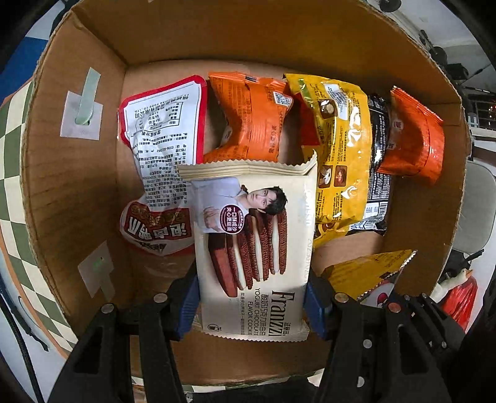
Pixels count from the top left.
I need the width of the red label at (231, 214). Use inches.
0.4 in
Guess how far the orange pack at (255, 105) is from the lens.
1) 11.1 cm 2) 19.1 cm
1)
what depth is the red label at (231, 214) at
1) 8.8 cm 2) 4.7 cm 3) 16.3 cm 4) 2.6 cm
1)
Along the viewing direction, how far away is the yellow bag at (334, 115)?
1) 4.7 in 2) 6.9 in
1)
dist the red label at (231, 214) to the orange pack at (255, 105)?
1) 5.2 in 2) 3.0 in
2)
